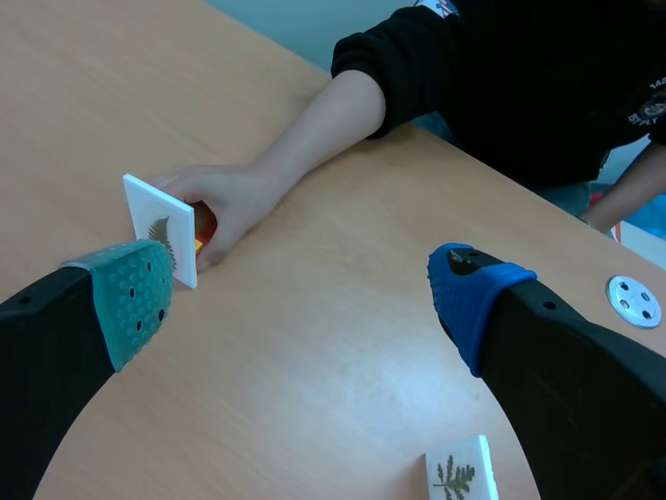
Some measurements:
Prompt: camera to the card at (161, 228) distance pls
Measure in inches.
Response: 13.5 inches

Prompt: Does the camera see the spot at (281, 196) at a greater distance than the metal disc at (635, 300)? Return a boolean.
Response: False

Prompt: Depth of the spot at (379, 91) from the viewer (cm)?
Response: 50.3 centimeters

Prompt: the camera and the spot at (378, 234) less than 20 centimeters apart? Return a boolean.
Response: False

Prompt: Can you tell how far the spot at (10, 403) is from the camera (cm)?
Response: 7.5 centimeters

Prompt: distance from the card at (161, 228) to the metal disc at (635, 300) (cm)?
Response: 58.0 centimeters

